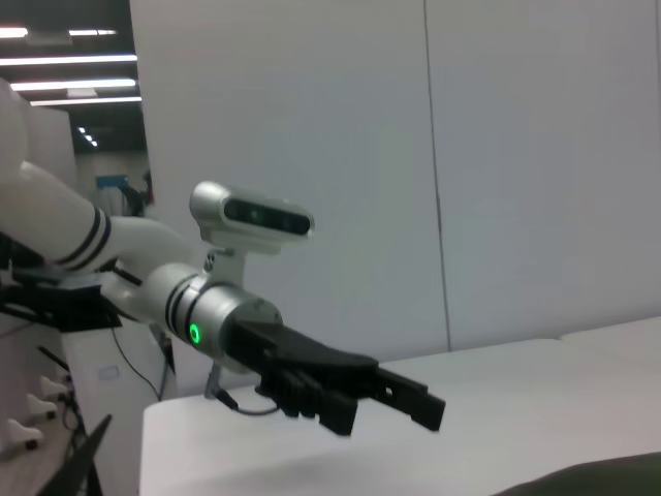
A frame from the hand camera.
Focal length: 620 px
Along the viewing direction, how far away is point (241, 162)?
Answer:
82.1 cm
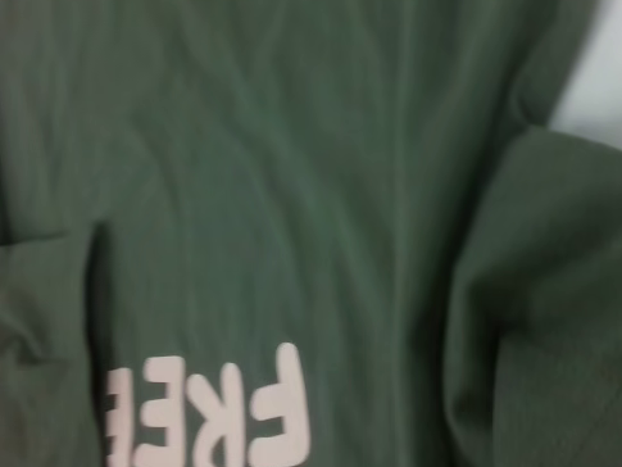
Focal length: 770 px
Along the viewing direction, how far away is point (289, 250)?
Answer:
31.6 cm
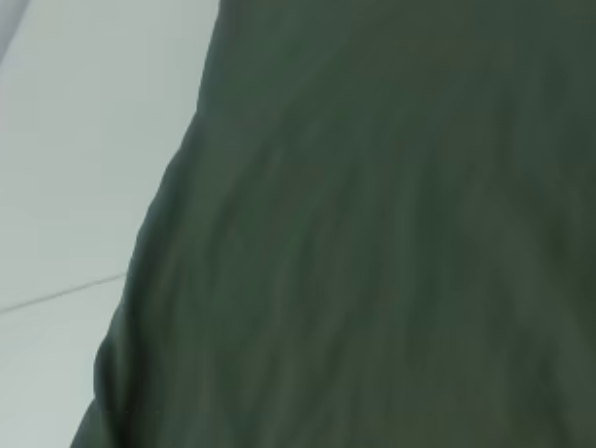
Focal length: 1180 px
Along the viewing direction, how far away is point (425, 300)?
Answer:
42.1 cm
